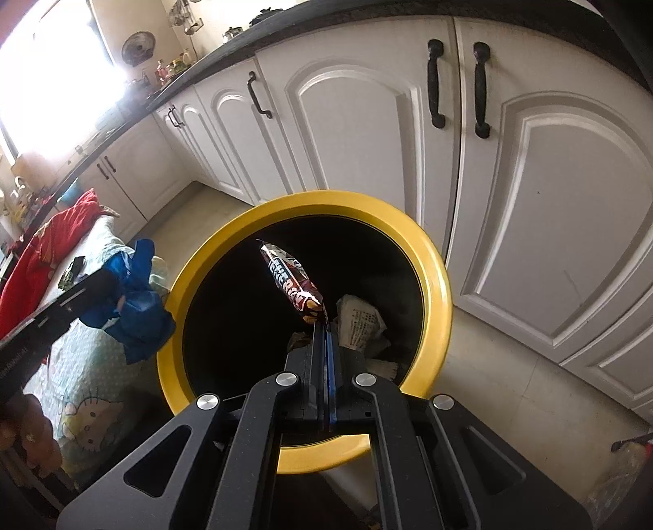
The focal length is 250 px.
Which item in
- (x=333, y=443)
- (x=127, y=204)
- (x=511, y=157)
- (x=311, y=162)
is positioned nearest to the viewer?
(x=333, y=443)

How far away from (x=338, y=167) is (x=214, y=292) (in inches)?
14.25

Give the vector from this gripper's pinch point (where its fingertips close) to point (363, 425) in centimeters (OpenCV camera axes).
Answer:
(1.1, 1.3, -6.3)

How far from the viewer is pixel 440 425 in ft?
0.18

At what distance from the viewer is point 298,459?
0.392ft

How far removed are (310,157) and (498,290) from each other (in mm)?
493

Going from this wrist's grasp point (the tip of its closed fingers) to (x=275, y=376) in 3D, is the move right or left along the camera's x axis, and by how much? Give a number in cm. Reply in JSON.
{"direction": "left", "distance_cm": 1.8}

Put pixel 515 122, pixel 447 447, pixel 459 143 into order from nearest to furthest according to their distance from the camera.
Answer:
pixel 447 447 → pixel 515 122 → pixel 459 143

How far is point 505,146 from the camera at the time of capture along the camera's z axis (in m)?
0.23

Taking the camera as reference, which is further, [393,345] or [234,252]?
[393,345]

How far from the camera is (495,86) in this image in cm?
17.6

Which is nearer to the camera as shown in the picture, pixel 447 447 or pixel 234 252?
pixel 447 447

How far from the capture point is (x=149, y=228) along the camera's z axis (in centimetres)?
138.1

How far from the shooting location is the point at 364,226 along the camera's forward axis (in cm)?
25.1

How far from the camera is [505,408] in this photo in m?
0.40

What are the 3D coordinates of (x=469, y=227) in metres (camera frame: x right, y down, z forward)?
(0.245, -0.068, 0.369)

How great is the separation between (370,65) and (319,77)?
10.6cm

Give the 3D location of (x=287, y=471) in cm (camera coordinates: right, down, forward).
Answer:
(-2.2, 12.3, 11.4)

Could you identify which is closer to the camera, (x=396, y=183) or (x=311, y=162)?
(x=396, y=183)

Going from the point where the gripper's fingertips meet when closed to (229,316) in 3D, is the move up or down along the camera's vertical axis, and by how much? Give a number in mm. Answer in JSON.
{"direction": "down", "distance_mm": 25}

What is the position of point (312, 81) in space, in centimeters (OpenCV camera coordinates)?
(-2.0, -32.5, 34.8)

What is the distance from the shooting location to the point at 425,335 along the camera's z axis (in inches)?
6.03

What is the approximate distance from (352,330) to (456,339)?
1.218 ft

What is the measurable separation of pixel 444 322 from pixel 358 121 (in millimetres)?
355

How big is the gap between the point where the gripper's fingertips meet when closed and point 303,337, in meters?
0.29

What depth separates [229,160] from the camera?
0.84 meters

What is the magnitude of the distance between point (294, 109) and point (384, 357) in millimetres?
488
